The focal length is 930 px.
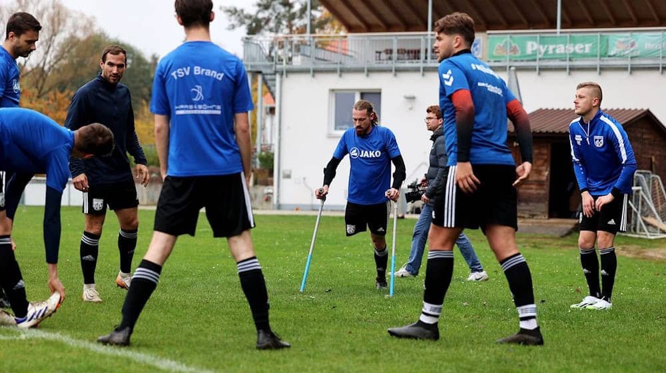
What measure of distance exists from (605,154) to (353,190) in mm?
2810

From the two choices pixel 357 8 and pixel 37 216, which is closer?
pixel 37 216

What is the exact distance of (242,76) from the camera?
6266 mm

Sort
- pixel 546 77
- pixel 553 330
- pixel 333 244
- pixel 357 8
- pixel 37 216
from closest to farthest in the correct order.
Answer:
pixel 553 330 < pixel 333 244 < pixel 37 216 < pixel 546 77 < pixel 357 8

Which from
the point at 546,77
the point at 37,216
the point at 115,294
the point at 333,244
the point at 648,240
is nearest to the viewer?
the point at 115,294

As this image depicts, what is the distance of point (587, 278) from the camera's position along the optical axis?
9305 millimetres

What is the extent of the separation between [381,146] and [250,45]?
27.4m

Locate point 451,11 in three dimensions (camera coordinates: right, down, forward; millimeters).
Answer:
(5053, -7430, 39406)

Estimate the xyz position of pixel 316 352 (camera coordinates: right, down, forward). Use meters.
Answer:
(-0.11, 1.10, 6.16)

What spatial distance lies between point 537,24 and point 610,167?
3362 cm

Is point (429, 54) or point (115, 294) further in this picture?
point (429, 54)

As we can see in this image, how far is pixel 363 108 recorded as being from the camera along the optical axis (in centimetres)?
1012

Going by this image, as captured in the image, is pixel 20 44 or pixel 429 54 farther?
pixel 429 54

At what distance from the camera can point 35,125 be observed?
6.68 m

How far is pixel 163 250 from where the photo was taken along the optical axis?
6.14 metres

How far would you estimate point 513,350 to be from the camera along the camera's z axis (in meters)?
6.35

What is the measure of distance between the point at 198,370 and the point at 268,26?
60.5m

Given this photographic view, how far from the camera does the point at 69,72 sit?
2345 inches

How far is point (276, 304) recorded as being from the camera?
863cm

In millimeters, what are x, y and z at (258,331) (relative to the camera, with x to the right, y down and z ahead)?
(-502, 970, 6211)

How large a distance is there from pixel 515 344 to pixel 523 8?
35.1m

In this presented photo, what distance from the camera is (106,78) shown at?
8.84 meters

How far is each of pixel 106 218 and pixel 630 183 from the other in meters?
19.7
